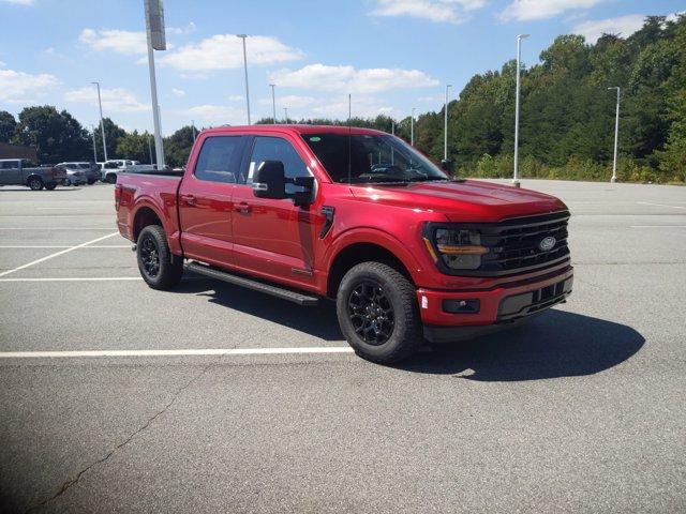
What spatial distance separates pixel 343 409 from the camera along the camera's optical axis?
12.4 feet

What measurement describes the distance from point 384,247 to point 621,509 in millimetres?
2419

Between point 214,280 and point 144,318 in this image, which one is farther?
point 214,280

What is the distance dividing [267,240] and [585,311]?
11.7 feet

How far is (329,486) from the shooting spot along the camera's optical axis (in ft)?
9.47

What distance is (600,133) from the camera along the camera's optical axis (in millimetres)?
53938

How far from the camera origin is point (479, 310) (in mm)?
4113

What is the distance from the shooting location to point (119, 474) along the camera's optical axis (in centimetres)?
302

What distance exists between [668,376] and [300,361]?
288 centimetres

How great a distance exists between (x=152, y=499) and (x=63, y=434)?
1.04 metres

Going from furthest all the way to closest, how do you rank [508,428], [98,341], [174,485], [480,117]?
1. [480,117]
2. [98,341]
3. [508,428]
4. [174,485]

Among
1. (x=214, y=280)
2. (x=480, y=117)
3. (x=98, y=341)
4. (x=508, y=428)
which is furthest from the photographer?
(x=480, y=117)

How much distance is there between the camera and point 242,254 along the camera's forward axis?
576cm

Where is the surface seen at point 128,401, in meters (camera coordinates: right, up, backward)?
(-1.53, -1.02, -3.96)

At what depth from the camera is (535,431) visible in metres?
3.46

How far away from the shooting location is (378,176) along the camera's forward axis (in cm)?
524

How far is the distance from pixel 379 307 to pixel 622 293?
3.93 m

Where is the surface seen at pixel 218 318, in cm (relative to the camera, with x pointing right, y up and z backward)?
(-136, -67, -605)

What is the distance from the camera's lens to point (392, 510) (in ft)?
8.81

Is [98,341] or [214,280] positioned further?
[214,280]

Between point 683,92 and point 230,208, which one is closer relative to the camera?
point 230,208

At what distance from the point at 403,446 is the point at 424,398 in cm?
69

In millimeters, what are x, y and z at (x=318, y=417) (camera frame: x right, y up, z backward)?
(-159, -1056, -3674)
